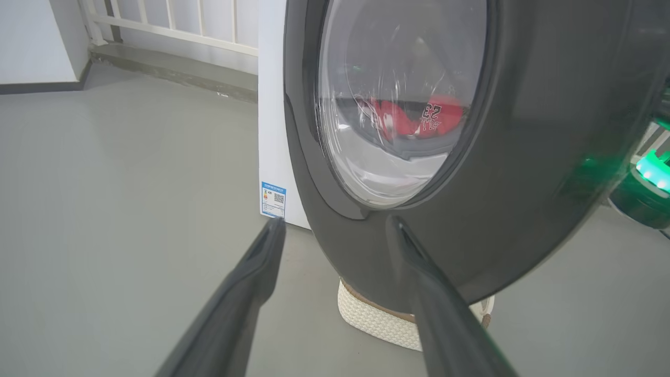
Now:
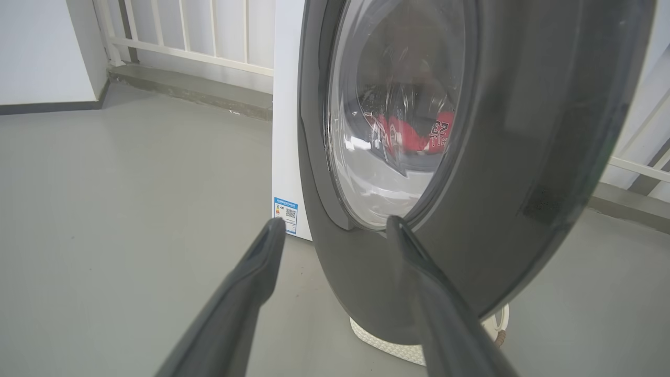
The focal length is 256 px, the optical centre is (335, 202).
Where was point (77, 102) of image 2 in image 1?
[57, 83]
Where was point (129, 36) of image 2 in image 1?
[110, 14]
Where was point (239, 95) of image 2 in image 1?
[227, 77]
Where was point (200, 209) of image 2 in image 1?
[187, 195]
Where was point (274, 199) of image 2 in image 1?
[261, 184]
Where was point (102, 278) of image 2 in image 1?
[85, 265]
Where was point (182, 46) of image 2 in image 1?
[167, 24]
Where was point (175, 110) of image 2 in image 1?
[161, 92]
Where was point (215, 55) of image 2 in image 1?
[202, 34]
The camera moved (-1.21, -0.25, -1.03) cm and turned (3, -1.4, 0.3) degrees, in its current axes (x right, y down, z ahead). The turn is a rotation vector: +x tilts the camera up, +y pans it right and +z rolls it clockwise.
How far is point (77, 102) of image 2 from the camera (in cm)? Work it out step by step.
Same point in image 1: (57, 83)
Lens distortion: too large to triangulate
Estimated depth ≈ 121.2 cm
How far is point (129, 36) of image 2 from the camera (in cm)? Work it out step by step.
Same point in image 1: (110, 14)
Lens distortion: too large to triangulate
Estimated depth ≈ 131.4 cm
